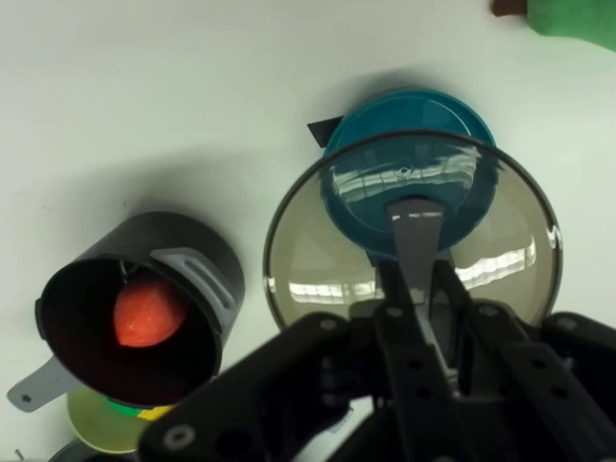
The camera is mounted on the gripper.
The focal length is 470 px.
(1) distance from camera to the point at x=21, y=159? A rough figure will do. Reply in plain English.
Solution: Measured from the camera, the point at x=21, y=159 is 0.34 m away.
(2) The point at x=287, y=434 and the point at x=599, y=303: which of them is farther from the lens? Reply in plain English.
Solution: Ranking the point at x=287, y=434 and the point at x=599, y=303 by depth, the farther comes out as the point at x=599, y=303.
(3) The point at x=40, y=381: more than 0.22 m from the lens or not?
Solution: yep
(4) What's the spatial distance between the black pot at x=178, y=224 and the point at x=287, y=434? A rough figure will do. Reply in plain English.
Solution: The actual distance between the black pot at x=178, y=224 and the point at x=287, y=434 is close to 0.24 m.
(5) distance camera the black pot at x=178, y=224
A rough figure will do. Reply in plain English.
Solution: In this image, the depth of the black pot at x=178, y=224 is roughly 0.32 m.
